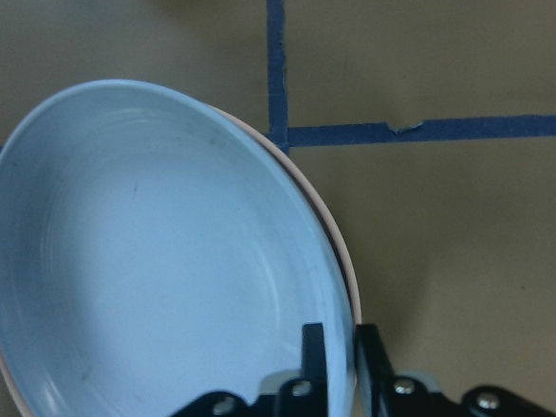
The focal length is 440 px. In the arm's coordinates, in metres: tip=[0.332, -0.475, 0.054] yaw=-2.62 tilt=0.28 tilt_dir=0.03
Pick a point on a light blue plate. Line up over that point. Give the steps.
Light blue plate: at (167, 260)
Going straight down, the gripper lands at: (342, 348)
Gap right in the picture ≈ -0.080 m
Gap up in the picture ≈ 0.032 m
Picture right, in the arm's axes = (cos(yaw), sin(yaw)) = (cos(-2.62), sin(-2.62)) = (-0.867, -0.498)
Picture up, in the arm's axes = (-sin(yaw), cos(yaw)) = (0.498, -0.867)
Move = gap right · picture right + gap up · picture up = -0.080 · (-0.867, -0.498) + 0.032 · (0.498, -0.867) = (0.085, 0.012) m
Target = tip + move = (0.332, -0.475) + (0.085, 0.012) = (0.417, -0.463) m
Distance to move = √(0.085² + 0.012²) = 0.086 m
Lined up already (within 0.02 m)? 0.086 ≥ 0.02, so no
